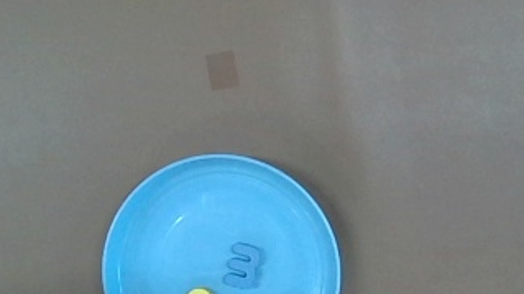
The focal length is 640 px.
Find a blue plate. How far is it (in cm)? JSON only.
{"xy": [224, 225], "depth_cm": 54.0}
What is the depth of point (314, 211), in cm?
52.1
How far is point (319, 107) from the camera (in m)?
0.53
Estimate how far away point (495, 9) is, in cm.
52.2
